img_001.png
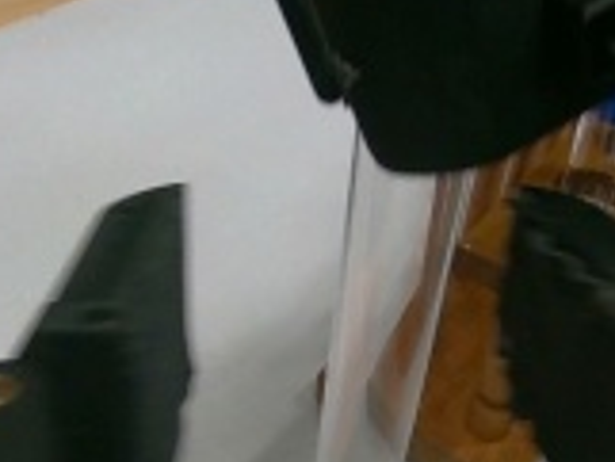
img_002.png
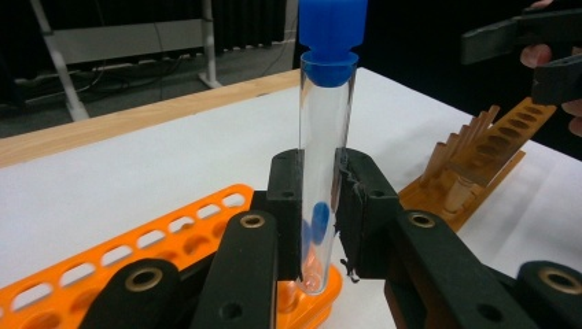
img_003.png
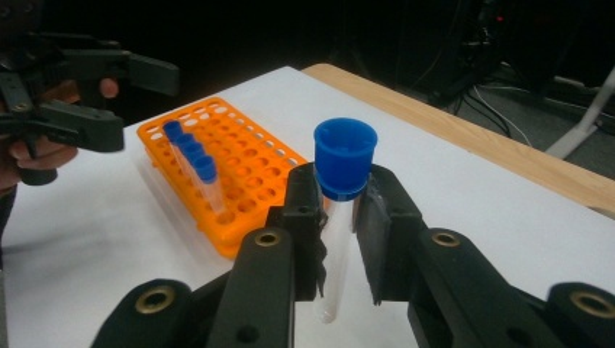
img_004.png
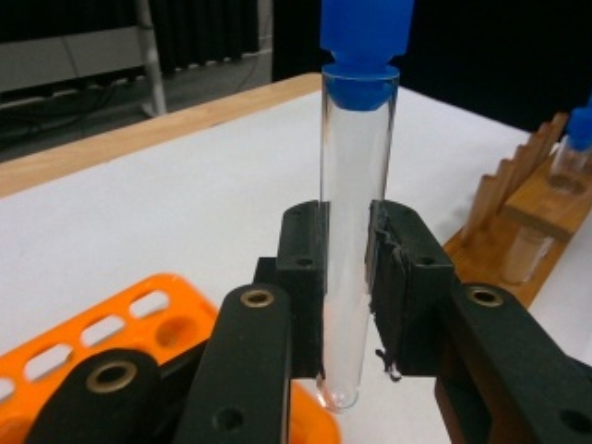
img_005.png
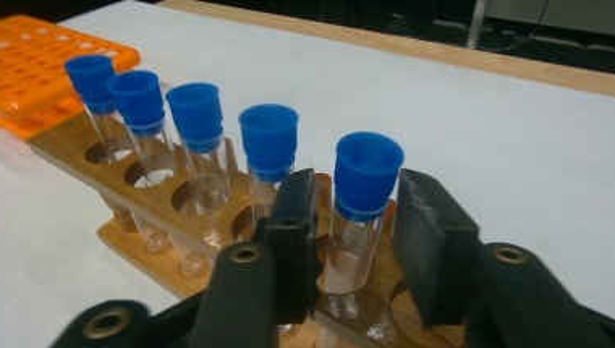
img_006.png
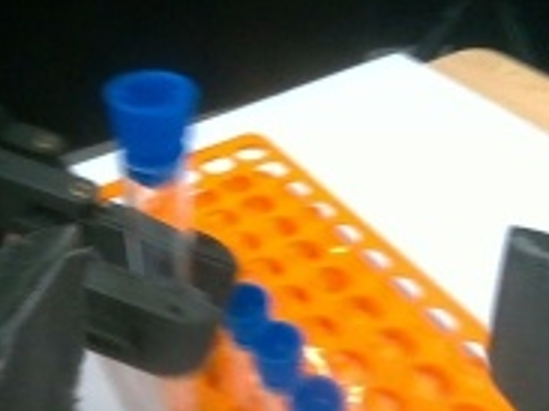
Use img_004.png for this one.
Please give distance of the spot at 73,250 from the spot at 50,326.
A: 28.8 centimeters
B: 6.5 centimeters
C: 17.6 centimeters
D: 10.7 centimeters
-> B
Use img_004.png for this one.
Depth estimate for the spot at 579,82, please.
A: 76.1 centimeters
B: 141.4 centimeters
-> A
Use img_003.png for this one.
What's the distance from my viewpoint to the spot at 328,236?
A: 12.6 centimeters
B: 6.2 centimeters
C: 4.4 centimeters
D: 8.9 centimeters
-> D
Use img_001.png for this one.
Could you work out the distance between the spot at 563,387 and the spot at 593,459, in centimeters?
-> 0.8 centimeters
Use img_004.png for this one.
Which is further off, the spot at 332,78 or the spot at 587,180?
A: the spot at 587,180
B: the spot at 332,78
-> A
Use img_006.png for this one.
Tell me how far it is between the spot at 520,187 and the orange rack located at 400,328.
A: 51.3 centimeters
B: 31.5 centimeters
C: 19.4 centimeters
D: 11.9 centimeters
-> C
